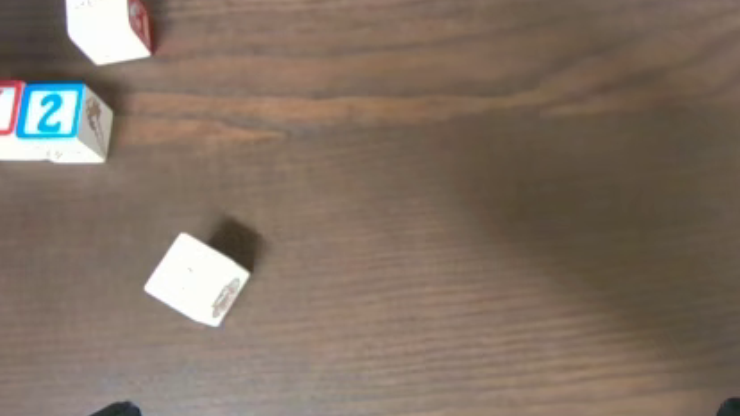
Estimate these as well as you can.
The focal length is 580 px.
Measured from the camera, the surface at (331,411) is 27.1 cm away.
In this image, the depth of the surface at (453,404) is roughly 26.8 cm.
Along the camera's viewing axis, the cream cube at (197,279) is 26.4 cm out.
